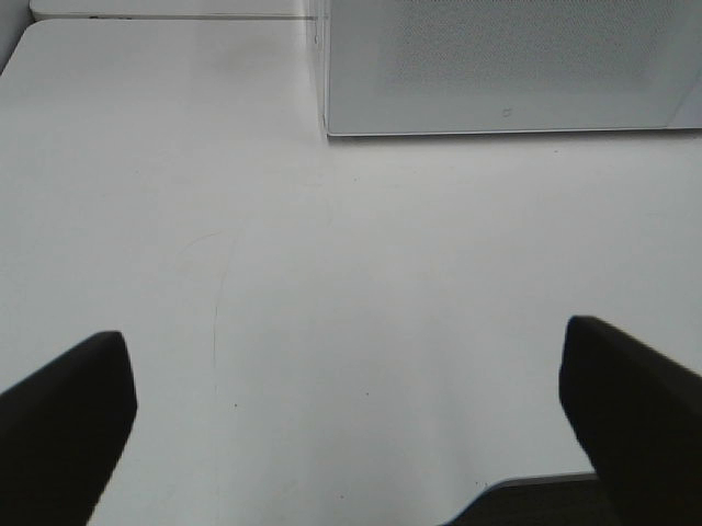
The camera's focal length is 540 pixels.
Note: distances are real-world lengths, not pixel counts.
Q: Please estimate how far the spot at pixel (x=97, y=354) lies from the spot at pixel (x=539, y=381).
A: Just about 13.8 in.
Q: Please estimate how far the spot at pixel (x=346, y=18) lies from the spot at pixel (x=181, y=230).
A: Just about 8.8 in.
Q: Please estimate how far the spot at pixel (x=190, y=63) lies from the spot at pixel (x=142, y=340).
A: Just about 14.2 in.
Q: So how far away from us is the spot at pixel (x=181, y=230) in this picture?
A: About 18.3 in.
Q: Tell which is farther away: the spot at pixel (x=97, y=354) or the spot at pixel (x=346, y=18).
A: Probably the spot at pixel (x=346, y=18).
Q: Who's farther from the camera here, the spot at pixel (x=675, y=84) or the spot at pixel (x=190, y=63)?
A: The spot at pixel (x=190, y=63) is farther.
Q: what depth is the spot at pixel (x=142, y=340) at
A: Its depth is about 15.7 in.
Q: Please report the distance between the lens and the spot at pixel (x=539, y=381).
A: 15.4 in.
